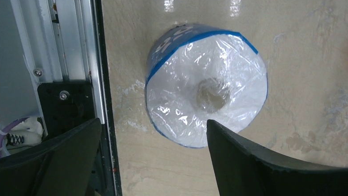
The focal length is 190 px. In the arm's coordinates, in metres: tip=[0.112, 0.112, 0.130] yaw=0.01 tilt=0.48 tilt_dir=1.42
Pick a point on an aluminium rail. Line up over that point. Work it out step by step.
Aluminium rail: pixel (72, 50)
Spot straight below the gripper: (152, 109)
Offset right in the picture ≈ -0.098 m
Offset up in the picture ≈ 0.036 m
Picture right, in the arm's axes = (cos(yaw), sin(yaw)) = (cos(0.01), sin(0.01)) = (1.000, 0.010)
Picture up, in the arm's axes = (-sin(yaw), cos(yaw)) = (-0.010, 1.000)
Move = offset right · picture right + offset up · picture up = -0.098 · (1.000, 0.010) + 0.036 · (-0.010, 1.000) = (-0.098, 0.035) m
Goal = tip + move = (0.112, 0.112) + (-0.098, 0.035) = (0.014, 0.147) m
Length of the move = √((-0.098)² + 0.035²) = 0.104 m
Lined up before the move (within 0.02 m)? 0.104 ≥ 0.02, so no
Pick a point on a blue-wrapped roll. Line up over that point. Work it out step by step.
Blue-wrapped roll: pixel (207, 89)
Spot straight below the gripper: (152, 109)
Offset right in the picture ≈ 0.047 m
Offset up in the picture ≈ 0.018 m
Picture right, in the arm's axes = (cos(yaw), sin(yaw)) = (cos(0.01), sin(0.01)) = (1.000, 0.010)
Picture up, in the arm's axes = (-sin(yaw), cos(yaw)) = (-0.010, 1.000)
Move = offset right · picture right + offset up · picture up = 0.047 · (1.000, 0.010) + 0.018 · (-0.010, 1.000) = (0.047, 0.018) m
Goal = tip + move = (0.112, 0.112) + (0.047, 0.018) = (0.159, 0.130) m
Length of the move = √(0.047² + 0.018²) = 0.050 m
Lined up before the move (within 0.02 m)? 0.050 ≥ 0.02, so no
